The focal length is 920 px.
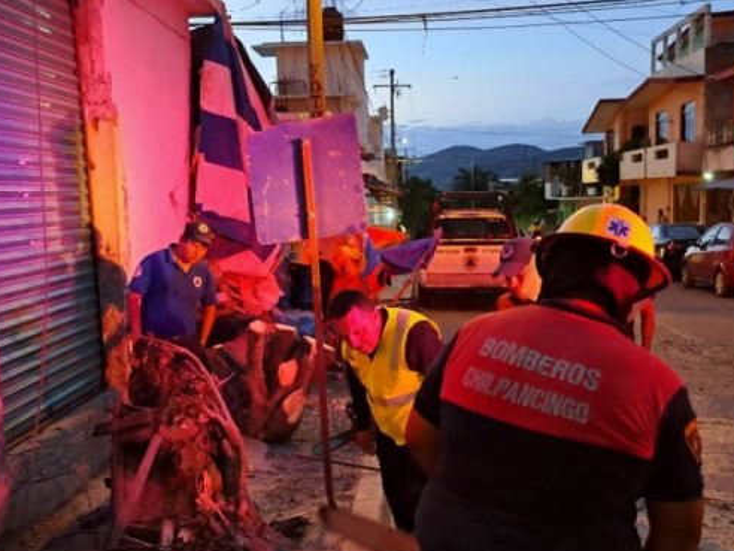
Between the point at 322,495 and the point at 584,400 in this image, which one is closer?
the point at 584,400

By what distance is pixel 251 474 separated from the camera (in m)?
6.52

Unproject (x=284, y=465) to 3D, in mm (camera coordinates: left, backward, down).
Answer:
(624, -6862, 1426)

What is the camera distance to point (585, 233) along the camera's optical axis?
2.32 metres

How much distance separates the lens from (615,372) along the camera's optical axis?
202 centimetres

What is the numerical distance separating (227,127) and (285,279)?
2750mm

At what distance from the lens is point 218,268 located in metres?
9.80

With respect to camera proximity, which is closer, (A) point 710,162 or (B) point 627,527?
(B) point 627,527

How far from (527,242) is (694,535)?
4.43m

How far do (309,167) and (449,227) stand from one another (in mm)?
14664

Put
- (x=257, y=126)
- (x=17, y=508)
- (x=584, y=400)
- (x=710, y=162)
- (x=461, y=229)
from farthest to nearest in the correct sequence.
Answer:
1. (x=710, y=162)
2. (x=461, y=229)
3. (x=257, y=126)
4. (x=17, y=508)
5. (x=584, y=400)

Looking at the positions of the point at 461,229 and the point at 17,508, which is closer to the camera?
the point at 17,508

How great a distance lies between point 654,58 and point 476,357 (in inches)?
2053

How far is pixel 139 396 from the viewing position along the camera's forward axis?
4854 millimetres

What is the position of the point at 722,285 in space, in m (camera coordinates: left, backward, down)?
(-8.11, -21.39, 0.26)

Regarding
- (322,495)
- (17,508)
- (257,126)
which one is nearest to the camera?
(17,508)

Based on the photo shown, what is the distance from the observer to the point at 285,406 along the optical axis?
7.40 m

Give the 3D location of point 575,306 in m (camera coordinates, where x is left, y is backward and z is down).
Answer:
(-0.49, -2.18, 0.07)

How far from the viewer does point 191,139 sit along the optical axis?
10.2 metres

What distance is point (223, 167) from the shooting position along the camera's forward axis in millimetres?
9969

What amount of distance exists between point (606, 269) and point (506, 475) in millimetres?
575

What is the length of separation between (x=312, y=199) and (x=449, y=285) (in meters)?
13.1

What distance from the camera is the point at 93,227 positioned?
7469 millimetres
